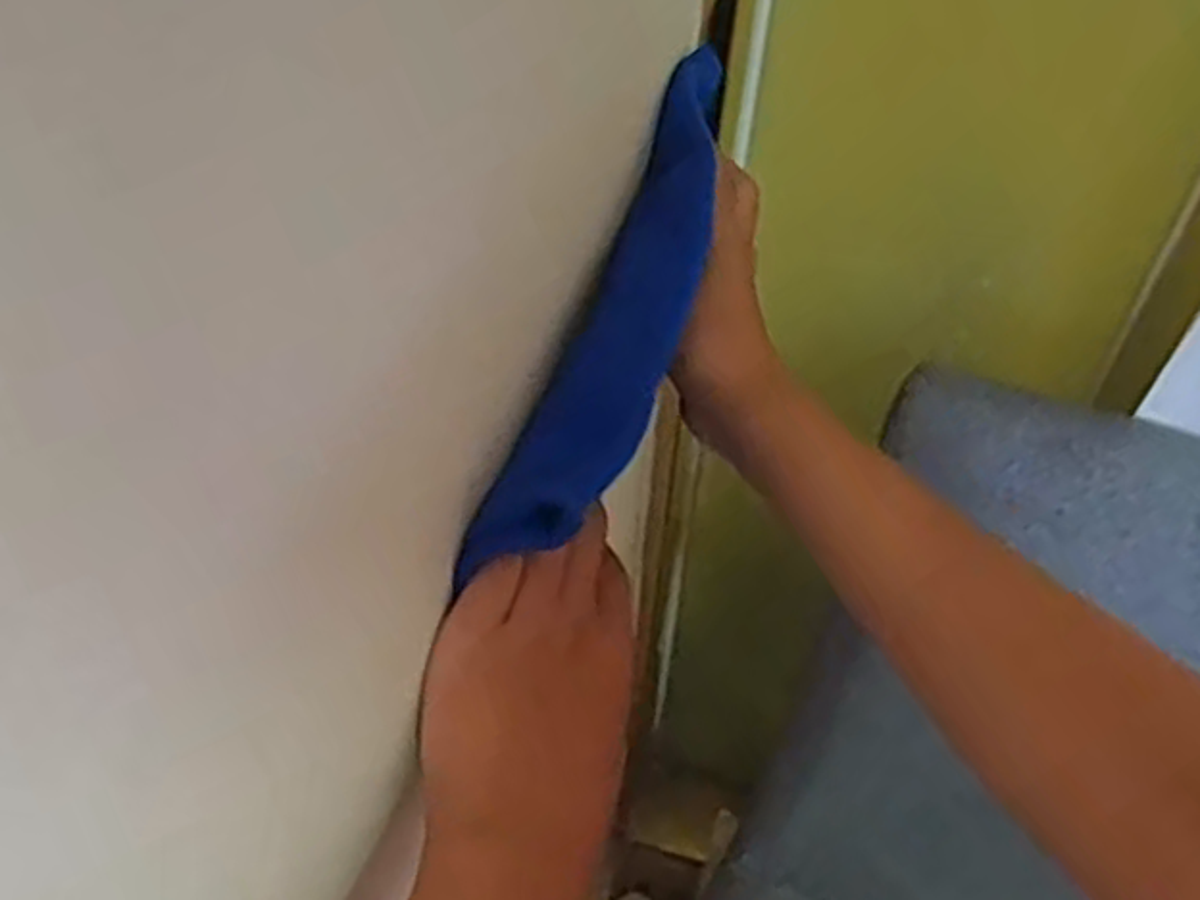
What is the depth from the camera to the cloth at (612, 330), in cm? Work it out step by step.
Edge pixels: (706, 45), (456, 598)
Physical span parallel to the image plane ≈ 25.6 cm
Apparent span = √((706 − 456)² + (598 − 45)²) = 607 px
Focal length ≈ 1160 px
Depth = focal length × physical span / apparent span = 1160 × 25.6 / 607 = 48.9 cm
